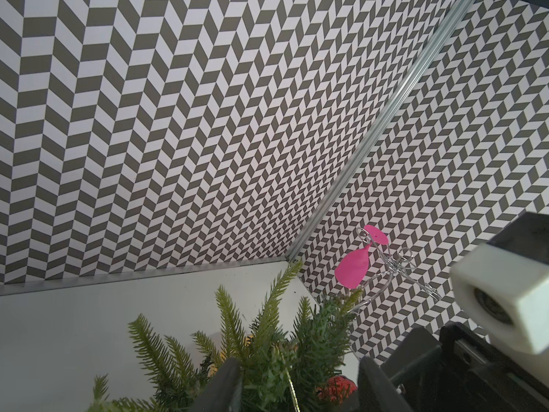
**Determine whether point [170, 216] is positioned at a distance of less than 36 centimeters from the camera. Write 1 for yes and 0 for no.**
0

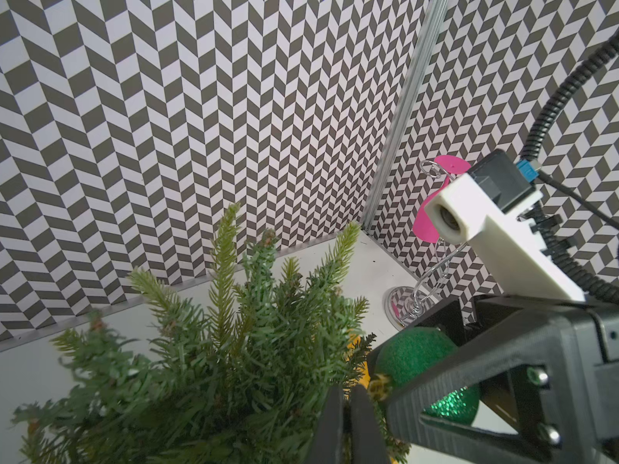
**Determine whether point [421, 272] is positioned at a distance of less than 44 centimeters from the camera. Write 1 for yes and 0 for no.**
0

